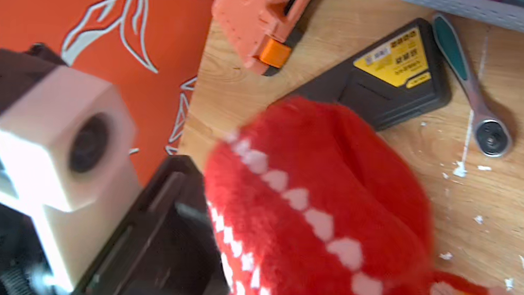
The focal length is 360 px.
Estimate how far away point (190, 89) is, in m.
0.821
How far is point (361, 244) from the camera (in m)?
0.089
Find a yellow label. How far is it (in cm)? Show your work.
Location: (396, 60)
Opposite edges: (384, 43), (404, 84)
Span in the image = sqrt((404 - 384)**2 + (84 - 43)**2) = 46 px
True span ~ 5.0 cm
Distance = focal length * true span / span in the image = 360 * 5.0 / 46 = 39.1 cm
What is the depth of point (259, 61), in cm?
52.8
